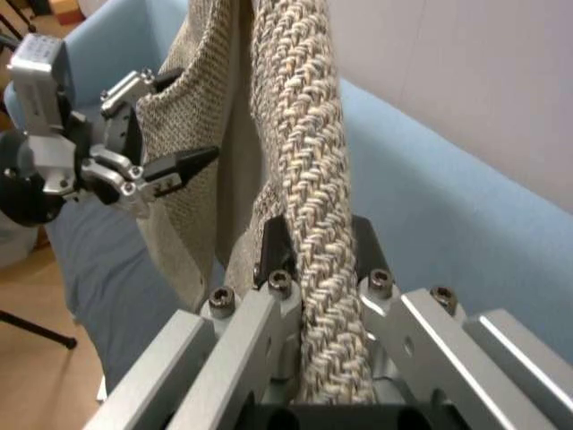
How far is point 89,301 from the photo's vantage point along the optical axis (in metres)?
0.83

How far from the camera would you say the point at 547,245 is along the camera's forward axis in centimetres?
49.0

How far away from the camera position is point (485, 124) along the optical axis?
0.59m

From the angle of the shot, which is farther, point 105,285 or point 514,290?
point 105,285

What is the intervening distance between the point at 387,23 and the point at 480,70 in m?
0.21

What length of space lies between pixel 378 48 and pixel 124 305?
831 mm

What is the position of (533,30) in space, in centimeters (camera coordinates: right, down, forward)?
(41.9, -23.1, 48.4)

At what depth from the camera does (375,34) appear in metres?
0.69

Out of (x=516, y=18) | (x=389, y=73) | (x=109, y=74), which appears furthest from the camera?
(x=109, y=74)

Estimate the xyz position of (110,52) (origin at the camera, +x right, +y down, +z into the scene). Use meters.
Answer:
(-0.824, -0.581, 1.376)

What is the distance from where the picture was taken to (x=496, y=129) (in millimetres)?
581

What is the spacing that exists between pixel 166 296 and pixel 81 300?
0.28m

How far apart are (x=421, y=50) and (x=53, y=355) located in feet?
5.16

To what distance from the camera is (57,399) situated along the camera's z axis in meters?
1.13

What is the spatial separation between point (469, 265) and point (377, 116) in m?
0.31

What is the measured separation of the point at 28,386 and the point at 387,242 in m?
1.43

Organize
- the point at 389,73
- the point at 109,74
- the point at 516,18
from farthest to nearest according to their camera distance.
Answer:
the point at 109,74 → the point at 389,73 → the point at 516,18

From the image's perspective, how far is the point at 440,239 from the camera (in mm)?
602

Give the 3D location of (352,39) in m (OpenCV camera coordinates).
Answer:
(0.174, -0.334, 0.737)

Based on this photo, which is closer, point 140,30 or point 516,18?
point 516,18

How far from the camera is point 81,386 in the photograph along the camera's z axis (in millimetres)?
1155

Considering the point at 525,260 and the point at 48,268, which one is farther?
the point at 48,268

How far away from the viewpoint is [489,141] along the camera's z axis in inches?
23.60
